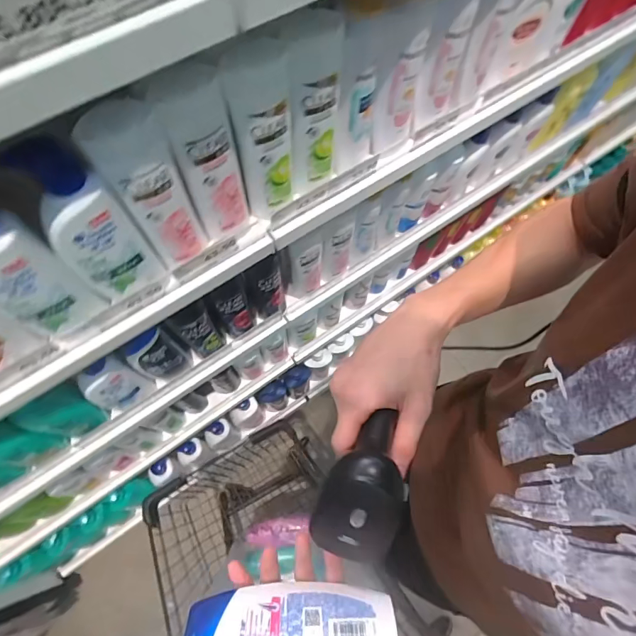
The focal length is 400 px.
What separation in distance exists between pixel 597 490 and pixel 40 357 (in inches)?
21.97

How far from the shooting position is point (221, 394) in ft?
3.337

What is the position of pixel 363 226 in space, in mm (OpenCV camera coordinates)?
(83, -166, 729)

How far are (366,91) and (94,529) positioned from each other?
46.58 inches

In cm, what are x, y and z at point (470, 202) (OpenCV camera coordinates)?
(35.4, -26.8, 93.2)

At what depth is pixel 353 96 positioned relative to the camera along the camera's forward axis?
0.466 meters

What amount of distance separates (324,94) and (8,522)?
0.971 meters

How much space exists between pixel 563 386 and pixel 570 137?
0.948 meters

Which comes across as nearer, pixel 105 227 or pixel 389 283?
pixel 105 227

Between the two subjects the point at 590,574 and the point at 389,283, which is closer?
the point at 590,574

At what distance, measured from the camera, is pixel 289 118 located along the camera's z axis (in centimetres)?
42.7

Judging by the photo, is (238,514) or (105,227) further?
(238,514)

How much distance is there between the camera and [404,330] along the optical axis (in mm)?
348

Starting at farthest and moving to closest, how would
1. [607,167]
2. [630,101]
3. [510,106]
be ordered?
[607,167] → [630,101] → [510,106]

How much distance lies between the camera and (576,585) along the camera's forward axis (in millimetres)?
278

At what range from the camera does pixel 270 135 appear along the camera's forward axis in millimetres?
428

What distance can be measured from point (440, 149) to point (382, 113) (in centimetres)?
15.0

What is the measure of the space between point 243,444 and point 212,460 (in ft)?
0.326

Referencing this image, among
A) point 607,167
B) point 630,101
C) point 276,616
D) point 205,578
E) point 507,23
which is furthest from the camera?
point 607,167

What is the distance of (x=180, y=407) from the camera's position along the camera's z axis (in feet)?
3.160

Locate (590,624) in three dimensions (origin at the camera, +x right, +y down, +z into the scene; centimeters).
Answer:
(17.5, 19.7, 25.7)

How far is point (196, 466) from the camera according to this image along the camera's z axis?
1.189 m

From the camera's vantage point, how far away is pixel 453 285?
0.374m
